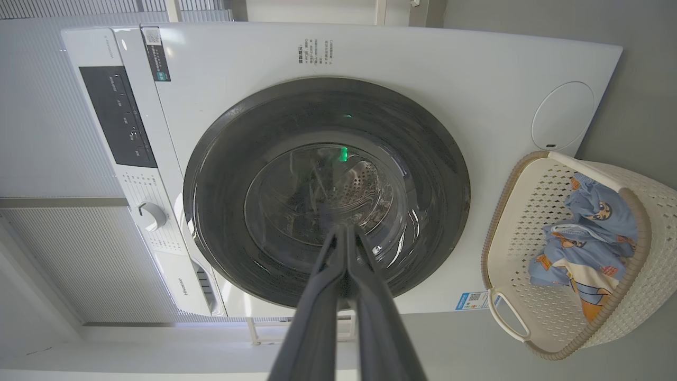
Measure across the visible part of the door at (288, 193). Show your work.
Actual span ≈ 42.6 cm
Edge pixels: (185, 206), (468, 173)
Span in the image = sqrt((468 - 185)^2 + (206 - 173)^2) = 285 px
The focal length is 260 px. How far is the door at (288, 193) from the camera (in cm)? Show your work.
Depth = focal length * actual span / span in the image = 260 * 42.6 / 285 = 38.9 cm
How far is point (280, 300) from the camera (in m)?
0.535
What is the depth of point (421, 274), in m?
0.501
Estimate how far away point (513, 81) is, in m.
0.362
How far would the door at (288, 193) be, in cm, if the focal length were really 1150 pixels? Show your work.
Depth = focal length * actual span / span in the image = 1150 * 42.6 / 285 = 171.9 cm
